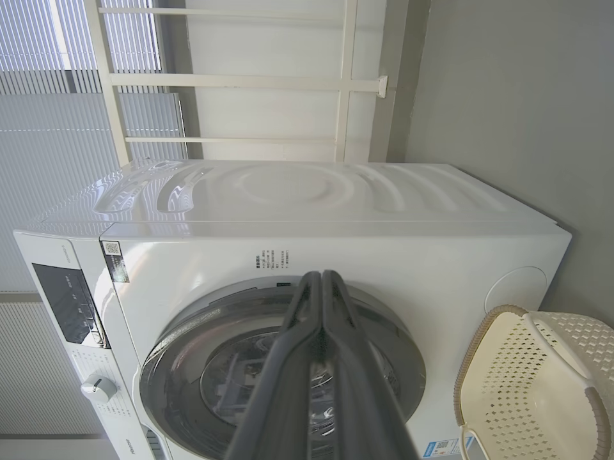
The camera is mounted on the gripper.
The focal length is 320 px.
Q1. what is distance of the spot at (59, 157) to the camera
(in inches)
A1. Roughly 38.7 inches.

Q2. How far does the camera sit from the spot at (3, 329) in inches?
A2. Roughly 48.8 inches.

Q3. Which object has the greater depth, the spot at (196, 244) or the spot at (149, 19)?
A3. The spot at (149, 19).

Q4. I want to know how far the spot at (417, 214) is from the camera. (in inches)
A4. Roughly 18.4 inches.

